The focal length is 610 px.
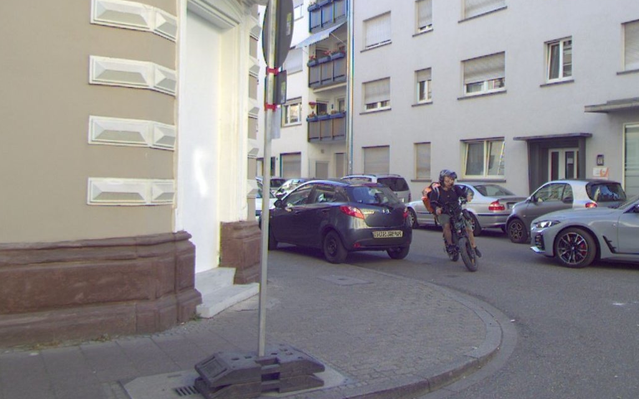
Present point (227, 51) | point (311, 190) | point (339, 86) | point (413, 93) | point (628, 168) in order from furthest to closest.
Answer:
point (339, 86)
point (413, 93)
point (628, 168)
point (311, 190)
point (227, 51)

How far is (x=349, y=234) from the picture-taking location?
35.2 ft

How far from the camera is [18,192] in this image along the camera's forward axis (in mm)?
5551

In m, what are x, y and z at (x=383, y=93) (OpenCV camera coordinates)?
(2.77, -4.42, 26.14)

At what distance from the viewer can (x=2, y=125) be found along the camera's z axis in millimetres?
5446

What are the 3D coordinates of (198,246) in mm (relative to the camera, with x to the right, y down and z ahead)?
(-1479, 558, 7756)

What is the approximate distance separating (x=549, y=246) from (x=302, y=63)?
76.3ft

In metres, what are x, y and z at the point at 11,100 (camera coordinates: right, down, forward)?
(-2.65, -0.83, 5.47)

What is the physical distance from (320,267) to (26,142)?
550 centimetres

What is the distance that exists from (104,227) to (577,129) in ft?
48.4

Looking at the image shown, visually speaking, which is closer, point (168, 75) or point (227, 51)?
point (168, 75)

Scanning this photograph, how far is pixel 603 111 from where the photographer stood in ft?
54.9

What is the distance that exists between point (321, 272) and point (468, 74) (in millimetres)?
14340

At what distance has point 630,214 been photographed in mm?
9983

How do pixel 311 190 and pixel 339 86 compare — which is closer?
pixel 311 190

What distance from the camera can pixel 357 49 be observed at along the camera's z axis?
90.3ft

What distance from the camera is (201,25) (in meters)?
7.60

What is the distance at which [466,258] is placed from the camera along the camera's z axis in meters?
10.5

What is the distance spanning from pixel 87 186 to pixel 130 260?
77 cm

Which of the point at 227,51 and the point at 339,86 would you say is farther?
the point at 339,86

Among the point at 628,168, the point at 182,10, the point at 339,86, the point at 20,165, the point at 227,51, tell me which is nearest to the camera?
the point at 20,165

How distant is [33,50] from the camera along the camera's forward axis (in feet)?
18.1

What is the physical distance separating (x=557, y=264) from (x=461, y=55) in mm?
13002
